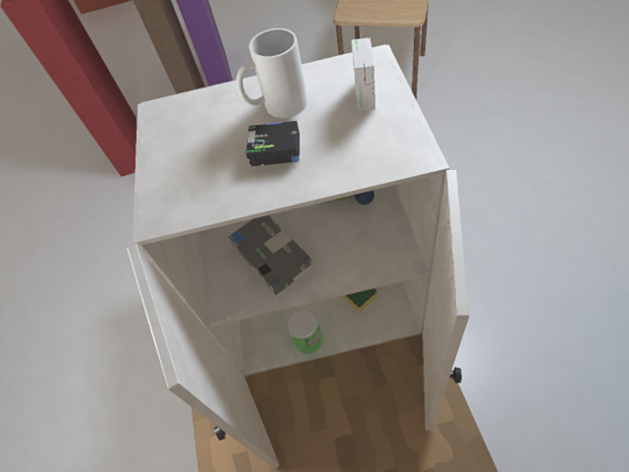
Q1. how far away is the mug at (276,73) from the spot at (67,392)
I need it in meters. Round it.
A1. 1.72 m.

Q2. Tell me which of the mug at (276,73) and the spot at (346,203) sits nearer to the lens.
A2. The mug at (276,73).

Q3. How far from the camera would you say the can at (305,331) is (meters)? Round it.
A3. 1.09 m.

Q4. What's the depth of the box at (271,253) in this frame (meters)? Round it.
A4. 0.95 m.

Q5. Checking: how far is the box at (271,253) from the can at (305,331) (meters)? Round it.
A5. 0.24 m.

